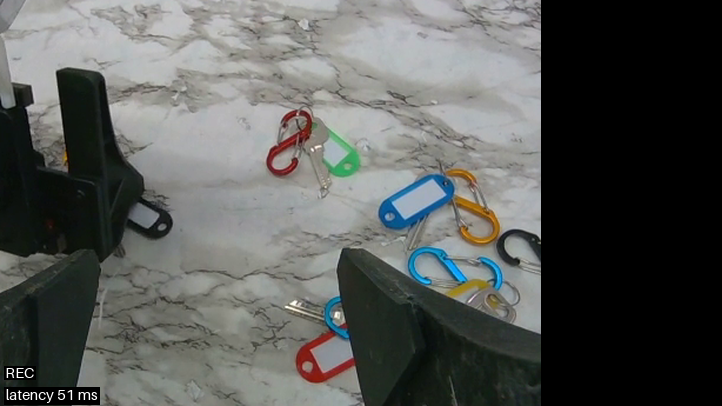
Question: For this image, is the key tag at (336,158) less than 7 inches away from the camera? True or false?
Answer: false

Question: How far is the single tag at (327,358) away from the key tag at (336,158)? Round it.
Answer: 5 inches

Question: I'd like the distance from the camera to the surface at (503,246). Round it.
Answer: 11 inches

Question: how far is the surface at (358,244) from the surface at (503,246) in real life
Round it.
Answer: 3 inches

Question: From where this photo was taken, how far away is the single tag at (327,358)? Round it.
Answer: 10 inches

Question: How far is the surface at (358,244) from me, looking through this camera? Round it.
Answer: 11 inches

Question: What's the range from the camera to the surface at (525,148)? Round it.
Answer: 12 inches

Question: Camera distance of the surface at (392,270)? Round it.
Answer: 5 inches

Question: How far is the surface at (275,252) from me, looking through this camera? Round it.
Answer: 11 inches

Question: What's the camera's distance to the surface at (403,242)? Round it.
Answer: 11 inches

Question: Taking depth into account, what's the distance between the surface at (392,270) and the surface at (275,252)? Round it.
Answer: 7 inches

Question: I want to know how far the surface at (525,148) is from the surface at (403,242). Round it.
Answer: 4 inches

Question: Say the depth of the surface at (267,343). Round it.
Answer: 11 inches

